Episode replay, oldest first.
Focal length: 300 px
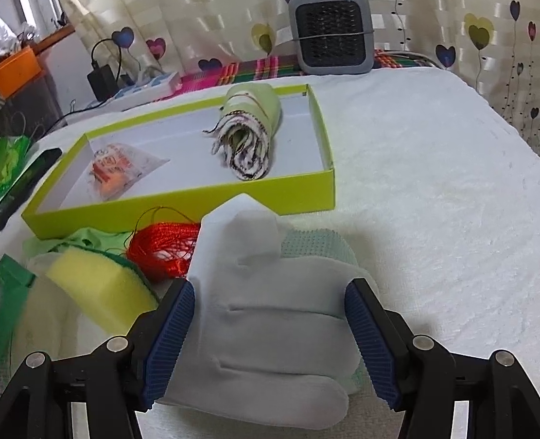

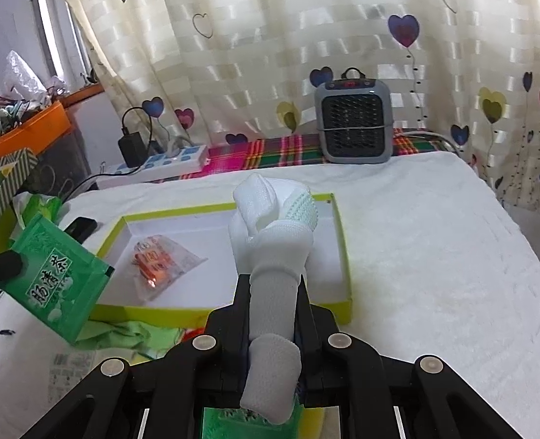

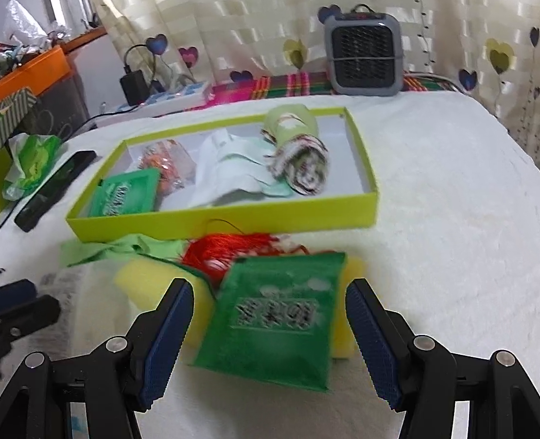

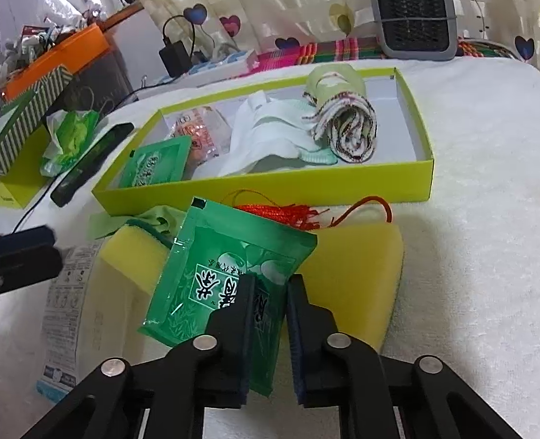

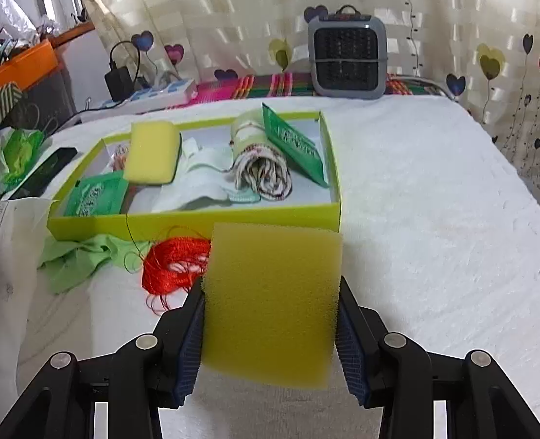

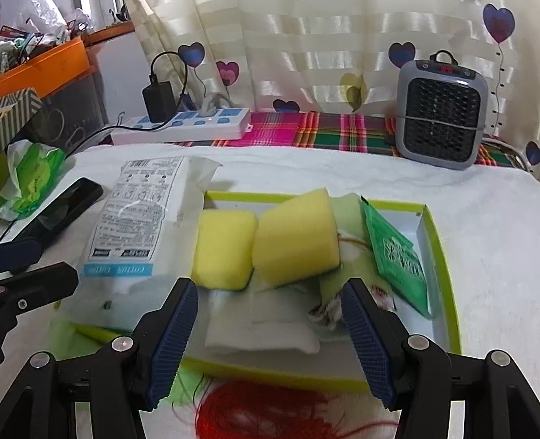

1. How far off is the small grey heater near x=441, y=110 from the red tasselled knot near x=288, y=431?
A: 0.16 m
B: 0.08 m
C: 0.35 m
C
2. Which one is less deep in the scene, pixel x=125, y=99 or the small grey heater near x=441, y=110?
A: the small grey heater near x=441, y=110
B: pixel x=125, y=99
A
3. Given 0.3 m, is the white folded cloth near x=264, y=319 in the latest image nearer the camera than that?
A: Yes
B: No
A
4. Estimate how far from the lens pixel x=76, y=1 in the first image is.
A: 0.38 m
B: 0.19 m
A
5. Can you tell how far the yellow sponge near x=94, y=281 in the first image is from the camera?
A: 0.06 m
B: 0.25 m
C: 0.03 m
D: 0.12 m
D
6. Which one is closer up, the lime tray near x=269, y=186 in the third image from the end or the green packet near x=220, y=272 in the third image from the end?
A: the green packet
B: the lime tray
A
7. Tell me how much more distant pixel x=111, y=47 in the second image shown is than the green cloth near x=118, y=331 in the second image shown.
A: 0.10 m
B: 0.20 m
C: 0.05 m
B
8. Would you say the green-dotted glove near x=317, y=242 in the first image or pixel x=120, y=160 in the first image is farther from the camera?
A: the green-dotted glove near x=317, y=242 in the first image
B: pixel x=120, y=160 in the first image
B
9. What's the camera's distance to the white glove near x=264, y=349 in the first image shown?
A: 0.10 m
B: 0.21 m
A
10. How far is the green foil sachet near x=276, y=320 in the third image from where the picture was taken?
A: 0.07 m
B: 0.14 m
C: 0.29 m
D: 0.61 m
B
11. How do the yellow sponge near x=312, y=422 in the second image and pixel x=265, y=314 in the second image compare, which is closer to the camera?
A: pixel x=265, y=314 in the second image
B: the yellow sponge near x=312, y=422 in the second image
A
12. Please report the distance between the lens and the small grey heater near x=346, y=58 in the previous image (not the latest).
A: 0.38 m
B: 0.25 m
A
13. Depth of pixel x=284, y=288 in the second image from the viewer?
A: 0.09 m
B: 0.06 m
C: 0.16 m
A
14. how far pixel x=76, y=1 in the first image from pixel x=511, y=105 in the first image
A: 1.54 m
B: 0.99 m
B
